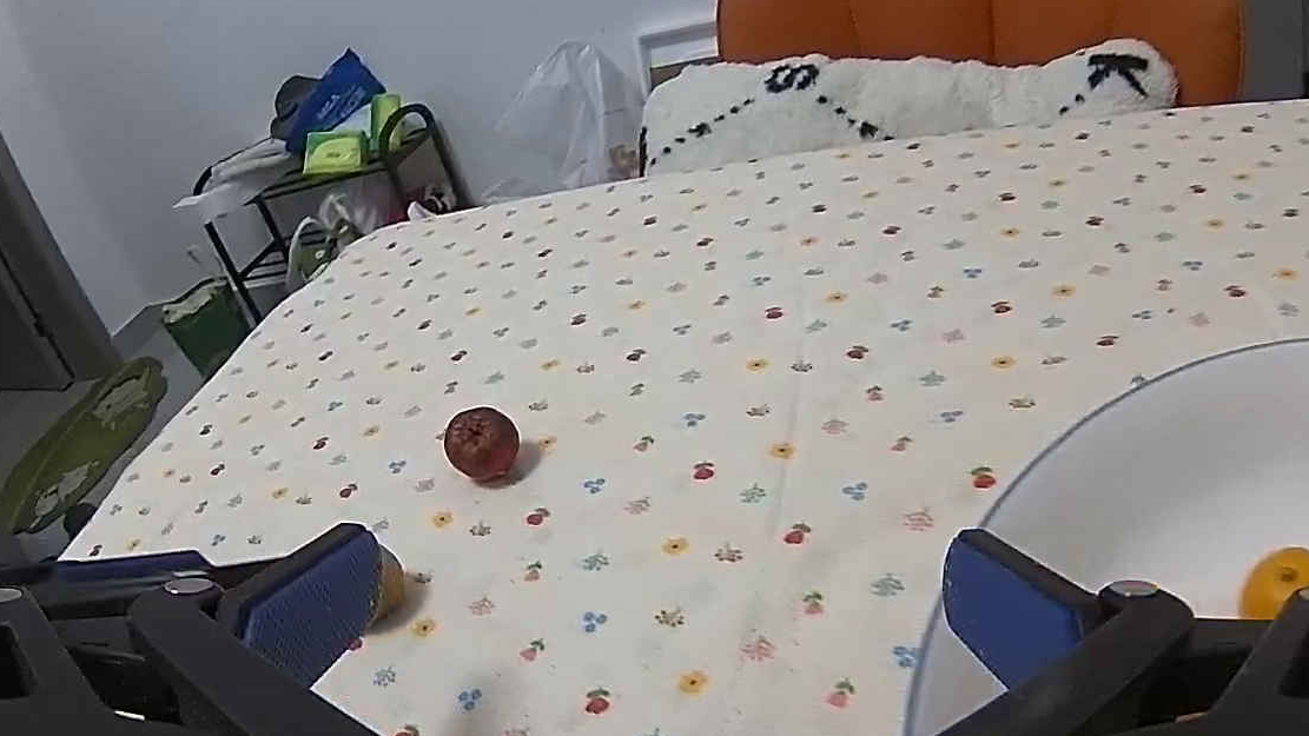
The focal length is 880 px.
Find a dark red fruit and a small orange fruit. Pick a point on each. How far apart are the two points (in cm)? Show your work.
Dark red fruit: at (478, 441), depth ≈ 29.8 cm
Small orange fruit: at (1290, 568), depth ≈ 15.1 cm
Offset across the image ≈ 20.1 cm
Depth offset = 29.8 - 15.1 = 14.7 cm
Total distance = √(offset across the image² + depth offset²) = √(20.1² + 14.7²) = 24.9 cm
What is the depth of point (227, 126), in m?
2.06
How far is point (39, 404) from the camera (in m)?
2.44
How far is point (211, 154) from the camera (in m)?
2.13
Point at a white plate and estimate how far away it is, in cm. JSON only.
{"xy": [1237, 457], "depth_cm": 18.5}
